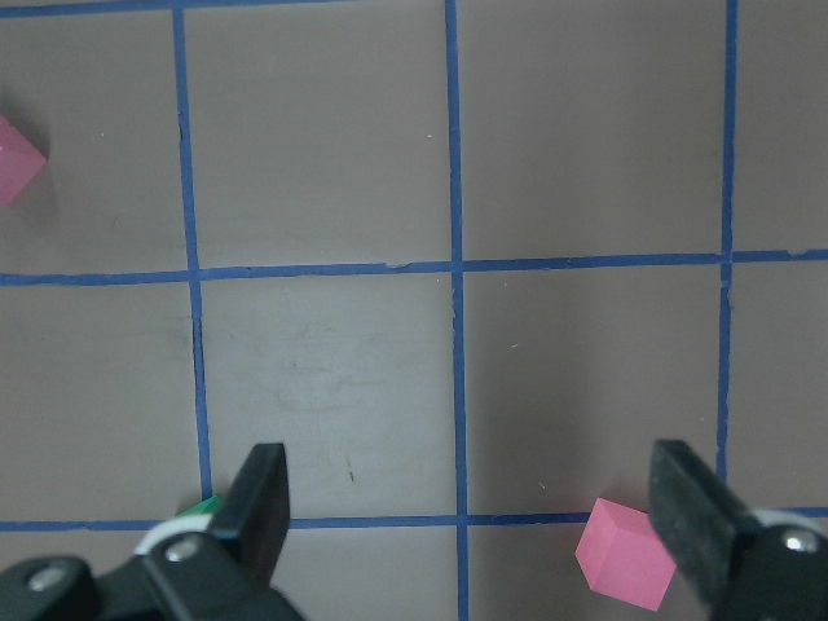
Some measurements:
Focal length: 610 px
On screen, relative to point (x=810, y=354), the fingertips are lower.
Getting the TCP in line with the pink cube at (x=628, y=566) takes 15.1 cm right and 24.2 cm down.
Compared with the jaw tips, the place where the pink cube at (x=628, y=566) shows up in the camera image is lower.
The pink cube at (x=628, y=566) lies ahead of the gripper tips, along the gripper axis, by 30.3 cm.
